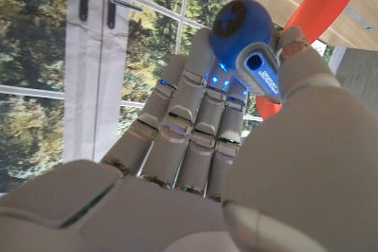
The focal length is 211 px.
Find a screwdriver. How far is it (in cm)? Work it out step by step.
Position in the image: (243, 31)
Endpoints: (215, 56), (274, 44)
Span in pixels = √((274 − 215)² + (56 − 44)²) = 60 px
Actual span ≈ 3.0 cm
Distance = focal length × actual span ÷ span in pixels = 211 × 3.0 ÷ 60 = 10.6 cm
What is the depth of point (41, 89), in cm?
38.7
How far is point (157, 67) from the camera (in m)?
0.494
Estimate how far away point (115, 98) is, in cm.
46.3
